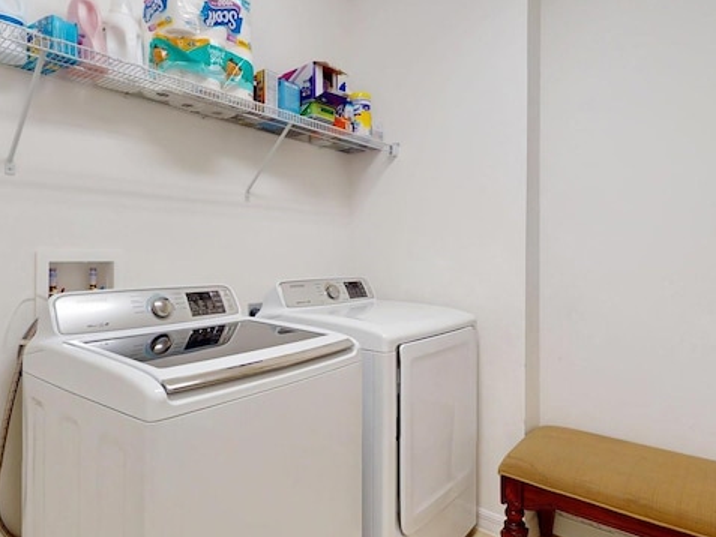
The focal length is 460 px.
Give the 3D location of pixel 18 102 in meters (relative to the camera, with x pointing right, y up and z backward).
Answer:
(-0.97, 0.48, -1.31)

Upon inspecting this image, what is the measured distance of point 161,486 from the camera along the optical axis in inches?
34.7

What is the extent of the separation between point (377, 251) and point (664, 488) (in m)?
1.46

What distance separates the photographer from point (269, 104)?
1.73m

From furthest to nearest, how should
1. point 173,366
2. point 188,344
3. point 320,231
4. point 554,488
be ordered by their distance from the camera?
point 320,231 → point 554,488 → point 188,344 → point 173,366

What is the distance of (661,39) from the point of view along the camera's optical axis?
5.61 ft

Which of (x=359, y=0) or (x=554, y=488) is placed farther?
(x=359, y=0)

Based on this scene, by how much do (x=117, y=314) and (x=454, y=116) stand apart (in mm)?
1579

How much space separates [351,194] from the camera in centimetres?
247

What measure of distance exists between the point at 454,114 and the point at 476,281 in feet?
2.50

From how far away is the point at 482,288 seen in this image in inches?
78.2

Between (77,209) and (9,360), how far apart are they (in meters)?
0.47

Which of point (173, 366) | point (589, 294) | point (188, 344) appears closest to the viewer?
point (173, 366)

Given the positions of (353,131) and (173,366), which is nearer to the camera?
(173,366)

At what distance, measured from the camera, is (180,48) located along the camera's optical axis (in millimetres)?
1412

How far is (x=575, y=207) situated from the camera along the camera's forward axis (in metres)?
1.92

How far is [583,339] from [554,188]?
643mm

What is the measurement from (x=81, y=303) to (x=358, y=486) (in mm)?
929

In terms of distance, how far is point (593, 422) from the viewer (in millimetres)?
1889

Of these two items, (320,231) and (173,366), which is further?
(320,231)

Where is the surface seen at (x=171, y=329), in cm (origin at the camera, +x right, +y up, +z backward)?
(-54, -17, -136)

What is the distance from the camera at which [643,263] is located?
5.81 ft

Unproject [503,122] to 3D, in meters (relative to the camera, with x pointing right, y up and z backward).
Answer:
(0.61, 0.62, -1.92)
